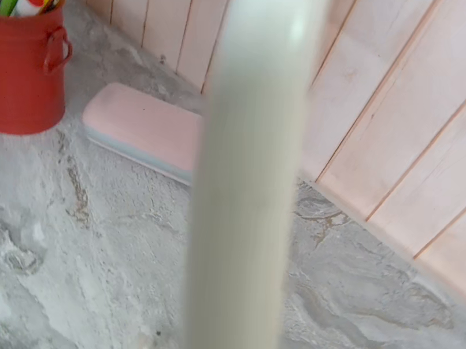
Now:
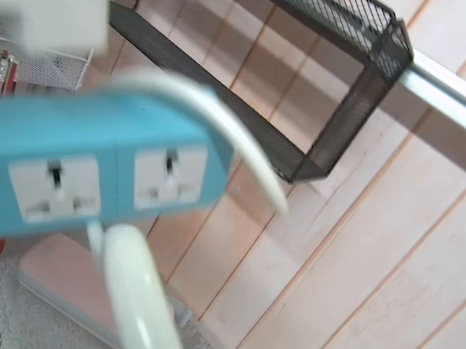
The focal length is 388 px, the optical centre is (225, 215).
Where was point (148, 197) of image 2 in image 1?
moved
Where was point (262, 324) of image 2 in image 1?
[347, 142]
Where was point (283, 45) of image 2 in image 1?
out of view
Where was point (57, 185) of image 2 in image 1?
moved
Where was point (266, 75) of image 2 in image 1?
out of view
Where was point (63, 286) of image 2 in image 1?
[130, 133]
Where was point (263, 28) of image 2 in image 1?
out of view
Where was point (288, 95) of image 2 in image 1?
out of view
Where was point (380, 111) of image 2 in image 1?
out of view
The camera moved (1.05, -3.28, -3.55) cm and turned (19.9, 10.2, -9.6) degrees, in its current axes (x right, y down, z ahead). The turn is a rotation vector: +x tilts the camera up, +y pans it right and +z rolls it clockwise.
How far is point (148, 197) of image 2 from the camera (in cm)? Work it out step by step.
Match in image 1: it moved, so can't triangulate
Depth ~ 13.5 cm
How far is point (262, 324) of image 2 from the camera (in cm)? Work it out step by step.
Match in image 1: (347, 142)
Lens distortion: small, but non-square pixels can throw off triangulation
Depth ~ 50.9 cm
